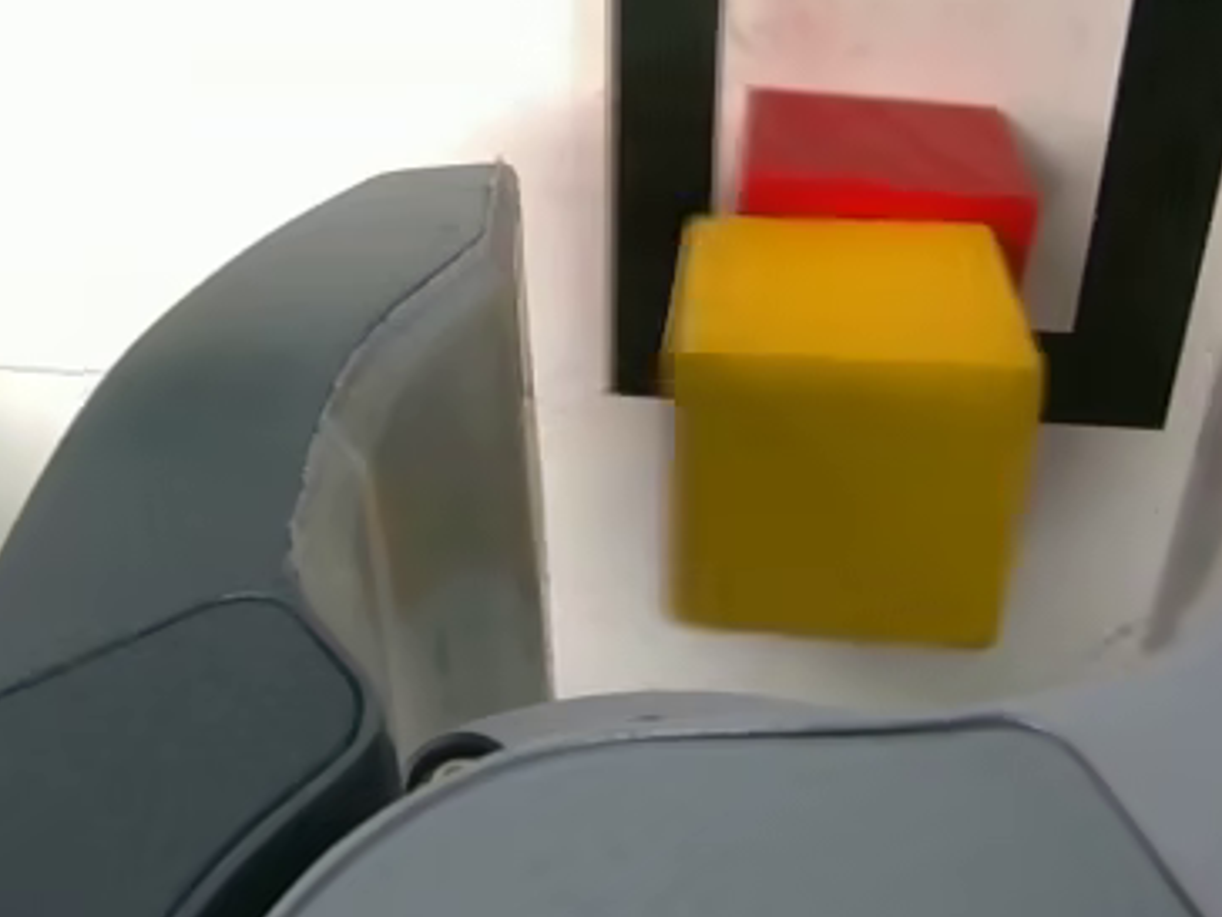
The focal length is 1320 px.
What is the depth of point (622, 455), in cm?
25.1
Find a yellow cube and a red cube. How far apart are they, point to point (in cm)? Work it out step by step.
Yellow cube: at (854, 367), depth: about 15.1 cm
Red cube: at (830, 156), depth: about 18.9 cm
Difference across the image: about 2.9 cm
Depth difference = 18.9 - 15.1 = 3.8 cm
Distance = sqrt(difference across the image^2 + depth difference^2) = sqrt(2.9^2 + 3.8^2) = 4.8 cm
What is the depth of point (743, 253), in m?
0.17
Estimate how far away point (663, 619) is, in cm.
26.7
